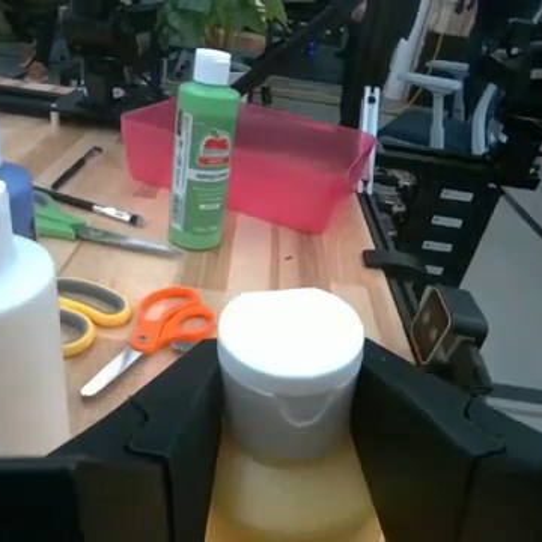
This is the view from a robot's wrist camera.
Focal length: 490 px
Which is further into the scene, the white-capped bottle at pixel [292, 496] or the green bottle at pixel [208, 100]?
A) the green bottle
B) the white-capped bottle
A) the green bottle
